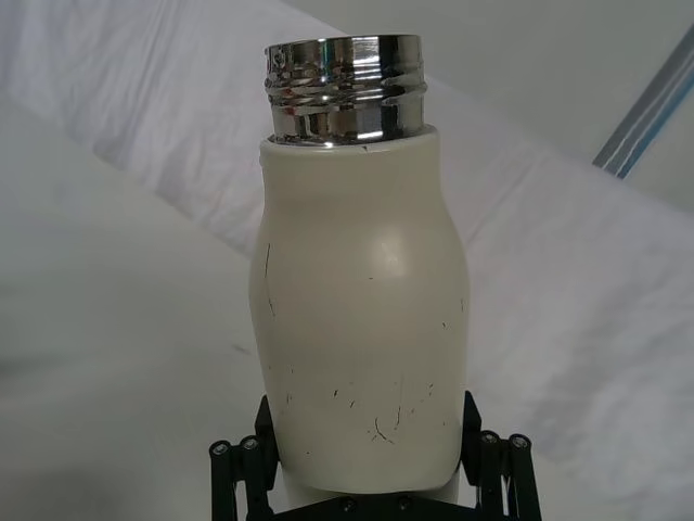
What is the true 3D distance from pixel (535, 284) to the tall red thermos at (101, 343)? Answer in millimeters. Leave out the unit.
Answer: not in the image
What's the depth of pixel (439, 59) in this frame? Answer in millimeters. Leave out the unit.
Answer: 628
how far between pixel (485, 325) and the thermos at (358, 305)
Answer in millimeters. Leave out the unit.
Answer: 464
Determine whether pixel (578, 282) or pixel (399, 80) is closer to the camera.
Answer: pixel (399, 80)
